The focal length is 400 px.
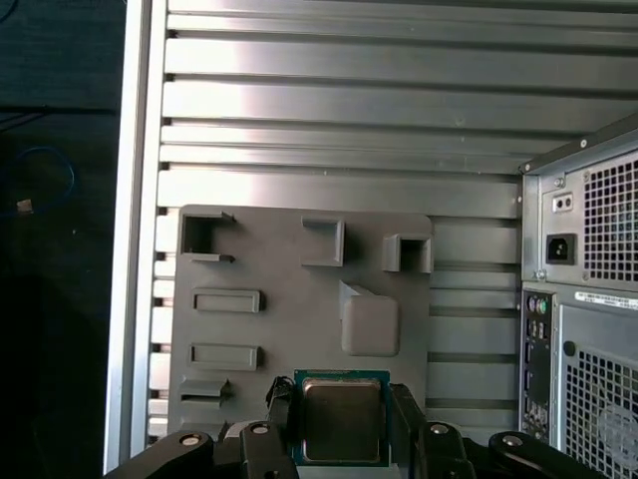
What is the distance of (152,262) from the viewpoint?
34.4 cm

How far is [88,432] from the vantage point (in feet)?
3.88

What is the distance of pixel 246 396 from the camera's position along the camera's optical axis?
334 millimetres

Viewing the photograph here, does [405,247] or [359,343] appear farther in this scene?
[405,247]

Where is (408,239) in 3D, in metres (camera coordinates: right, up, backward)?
(0.068, 0.004, -0.302)

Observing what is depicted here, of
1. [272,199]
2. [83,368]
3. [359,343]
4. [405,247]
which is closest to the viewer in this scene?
[359,343]

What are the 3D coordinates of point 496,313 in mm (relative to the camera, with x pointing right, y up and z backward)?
(156, -61, -345)

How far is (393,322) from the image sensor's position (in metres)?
0.20

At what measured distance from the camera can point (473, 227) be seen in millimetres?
347

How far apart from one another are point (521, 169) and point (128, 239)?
34.8cm

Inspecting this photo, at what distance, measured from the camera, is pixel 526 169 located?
0.33 metres

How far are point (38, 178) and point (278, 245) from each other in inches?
48.57

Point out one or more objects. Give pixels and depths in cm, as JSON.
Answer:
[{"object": "cpu", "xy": [344, 417], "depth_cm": 14.6}, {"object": "matte grey holder plate", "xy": [290, 330], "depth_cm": 33.6}, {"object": "ribbed aluminium table", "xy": [329, 100], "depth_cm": 34.9}]

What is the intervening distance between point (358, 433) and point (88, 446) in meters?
1.37

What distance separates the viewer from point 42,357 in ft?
3.89

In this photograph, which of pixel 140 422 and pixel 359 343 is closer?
pixel 359 343

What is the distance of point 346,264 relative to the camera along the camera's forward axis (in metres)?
0.34

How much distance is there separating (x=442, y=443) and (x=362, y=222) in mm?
250
